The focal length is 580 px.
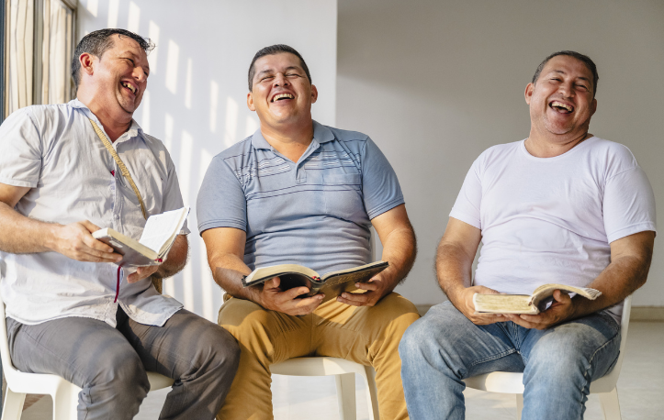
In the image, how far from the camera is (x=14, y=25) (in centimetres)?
261

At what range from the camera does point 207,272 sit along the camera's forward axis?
3.33m

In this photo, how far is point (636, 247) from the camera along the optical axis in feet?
5.22

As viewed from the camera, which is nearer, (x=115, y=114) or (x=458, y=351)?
(x=458, y=351)

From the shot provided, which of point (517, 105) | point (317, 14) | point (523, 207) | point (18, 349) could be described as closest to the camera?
point (18, 349)

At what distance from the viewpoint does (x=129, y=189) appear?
68.6 inches

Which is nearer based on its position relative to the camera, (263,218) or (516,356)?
(516,356)

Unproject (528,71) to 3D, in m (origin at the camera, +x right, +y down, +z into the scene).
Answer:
(1.92, -1.36, 5.69)

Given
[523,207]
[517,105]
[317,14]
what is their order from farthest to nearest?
[517,105] → [317,14] → [523,207]

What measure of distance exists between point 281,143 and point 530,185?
0.83 metres

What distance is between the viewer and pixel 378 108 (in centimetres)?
573

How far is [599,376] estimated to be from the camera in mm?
1465

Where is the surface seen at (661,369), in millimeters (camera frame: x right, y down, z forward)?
(2081, 1006, 3666)

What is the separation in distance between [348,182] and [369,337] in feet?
1.74

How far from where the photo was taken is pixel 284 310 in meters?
1.56

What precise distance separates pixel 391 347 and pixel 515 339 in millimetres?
337

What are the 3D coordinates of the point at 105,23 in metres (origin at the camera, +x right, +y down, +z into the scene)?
(-1.26, -1.03, 3.21)

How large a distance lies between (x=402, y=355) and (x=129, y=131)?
1068 mm

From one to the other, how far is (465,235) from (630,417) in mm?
1501

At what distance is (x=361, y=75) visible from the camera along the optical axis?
5746 millimetres

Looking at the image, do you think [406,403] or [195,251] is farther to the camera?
[195,251]

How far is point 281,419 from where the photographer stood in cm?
256

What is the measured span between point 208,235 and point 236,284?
25 cm
